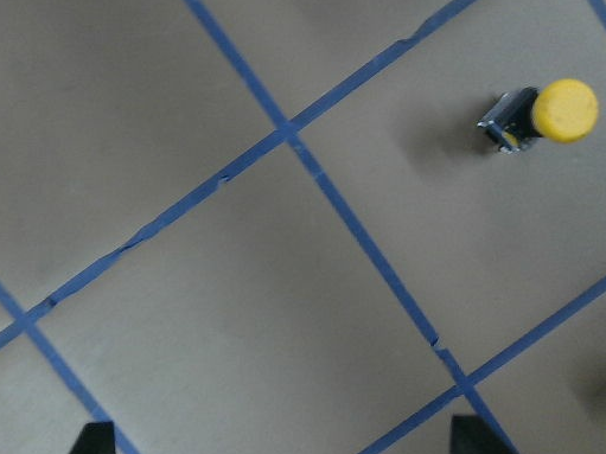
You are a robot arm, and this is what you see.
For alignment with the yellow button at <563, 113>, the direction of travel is right.
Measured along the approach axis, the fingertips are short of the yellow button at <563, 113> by 19 cm.
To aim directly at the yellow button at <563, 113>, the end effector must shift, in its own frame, up.
